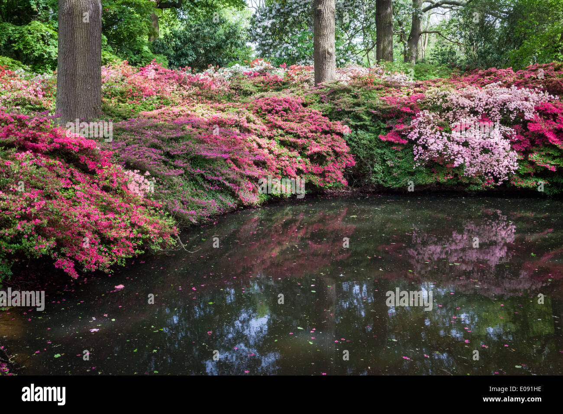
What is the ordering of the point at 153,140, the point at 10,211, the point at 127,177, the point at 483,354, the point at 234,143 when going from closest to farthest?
the point at 483,354, the point at 10,211, the point at 127,177, the point at 153,140, the point at 234,143

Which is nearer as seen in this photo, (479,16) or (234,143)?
(234,143)

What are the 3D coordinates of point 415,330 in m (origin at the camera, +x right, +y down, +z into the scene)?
(1.11, 1.02, 3.43)

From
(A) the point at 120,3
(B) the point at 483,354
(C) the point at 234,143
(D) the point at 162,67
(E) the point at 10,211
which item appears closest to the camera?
(B) the point at 483,354

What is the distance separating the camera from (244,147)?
8.45 metres

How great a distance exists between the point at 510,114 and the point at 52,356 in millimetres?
9809

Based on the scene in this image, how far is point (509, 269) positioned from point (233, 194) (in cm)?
490

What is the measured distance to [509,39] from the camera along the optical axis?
619 inches

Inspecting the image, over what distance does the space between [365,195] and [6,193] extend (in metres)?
7.55

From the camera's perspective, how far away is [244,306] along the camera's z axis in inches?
156

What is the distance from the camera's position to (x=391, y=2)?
1449cm

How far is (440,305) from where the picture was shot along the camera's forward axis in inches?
154

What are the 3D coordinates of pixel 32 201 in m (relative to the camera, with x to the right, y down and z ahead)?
(-2.48, -0.06, 4.11)

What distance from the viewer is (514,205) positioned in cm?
848

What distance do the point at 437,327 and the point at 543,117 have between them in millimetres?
7916

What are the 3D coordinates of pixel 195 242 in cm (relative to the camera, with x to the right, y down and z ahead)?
(-127, 53, 610)

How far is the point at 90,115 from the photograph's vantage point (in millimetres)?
7594

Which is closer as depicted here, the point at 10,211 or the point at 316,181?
the point at 10,211

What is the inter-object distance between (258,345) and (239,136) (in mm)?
6019

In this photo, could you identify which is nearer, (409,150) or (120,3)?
(409,150)

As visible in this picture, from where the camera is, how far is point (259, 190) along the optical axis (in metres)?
8.66

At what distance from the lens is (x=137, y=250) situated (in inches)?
200

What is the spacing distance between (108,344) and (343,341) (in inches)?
72.8
